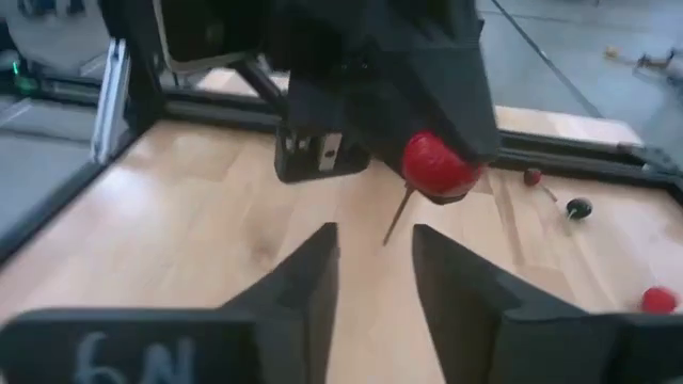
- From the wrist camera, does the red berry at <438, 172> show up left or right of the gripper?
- right
